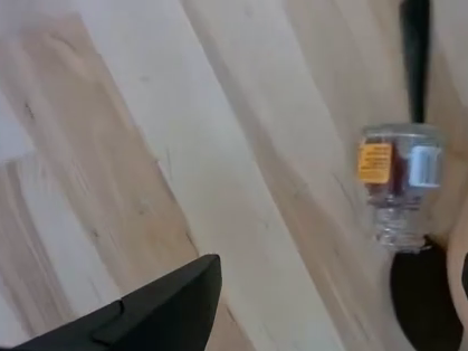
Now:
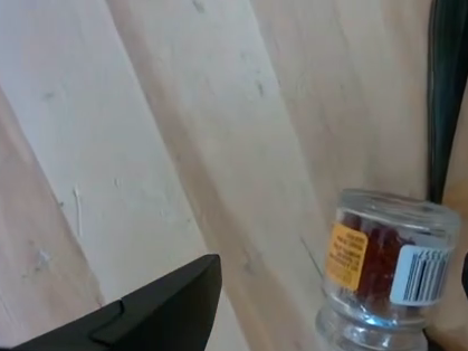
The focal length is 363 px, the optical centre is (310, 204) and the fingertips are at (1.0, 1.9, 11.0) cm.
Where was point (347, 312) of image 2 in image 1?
[381, 200]
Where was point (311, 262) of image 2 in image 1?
[341, 187]
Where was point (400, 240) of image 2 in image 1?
[411, 144]
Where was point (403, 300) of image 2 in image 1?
[419, 183]
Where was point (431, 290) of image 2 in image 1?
[435, 176]
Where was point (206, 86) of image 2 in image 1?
[257, 66]
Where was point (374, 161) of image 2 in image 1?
[373, 107]
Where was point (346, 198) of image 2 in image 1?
[367, 129]
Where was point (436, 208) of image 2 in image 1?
[423, 126]
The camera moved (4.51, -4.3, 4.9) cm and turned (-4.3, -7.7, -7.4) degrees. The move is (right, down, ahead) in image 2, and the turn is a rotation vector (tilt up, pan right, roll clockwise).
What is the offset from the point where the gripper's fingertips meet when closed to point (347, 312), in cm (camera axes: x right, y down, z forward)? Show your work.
Match in image 1: (381, 200)
Lens distortion: small
With the camera's turn undone = (381, 200) rotated by (4.3, 7.7, 7.4) degrees = (435, 185)
Parallax in y = 185 - 312 = -127 px
Pixels from centre = 185 - 204 = -19 px
Depth = (focal length * move down - pixels from centre * move ahead) / parallax = (363 * (-4.3) - (-19) * 4.9) / (-127) = (-1560.9 - (-93.1)) / (-127) = -1467.8 / (-127) = 11.6 cm
Right of the camera = (x - centre x) * depth / focal length = (347 - 310) * 11.6 / 363 = 1.2 cm
Down from the camera = (y - centre y) * depth / focal length = (312 - 204) * 11.6 / 363 = 3.5 cm
Offset = (right, down, depth) - fingertips = (1.2, 3.5, 11.6) - (1.0, 1.9, 11.0) = (0.2, 1.6, 0.6) cm
Between the fingers? maybe
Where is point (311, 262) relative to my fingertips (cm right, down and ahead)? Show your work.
Match in image 1: (341, 187)
Lens distortion: small
With the camera's turn undone = (341, 187) rotated by (4.3, 7.7, 7.4) degrees = (395, 166)
Parallax in y = 166 - 262 = -96 px
Pixels from centre = 166 - 204 = -38 px
Depth = (focal length * move down - pixels from centre * move ahead) / parallax = (363 * (-4.3) - (-38) * 4.9) / (-96) = (-1560.9 - (-186.2)) / (-96) = -1374.7 / (-96) = 14.3 cm
Right of the camera = (x - centre x) * depth / focal length = (311 - 310) * 14.3 / 363 = 0.0 cm
Down from the camera = (y - centre y) * depth / focal length = (262 - 204) * 14.3 / 363 = 2.3 cm
Offset = (right, down, depth) - fingertips = (0.0, 2.3, 14.3) - (1.0, 1.9, 11.0) = (-1.0, 0.4, 3.3) cm
Between the fingers? no
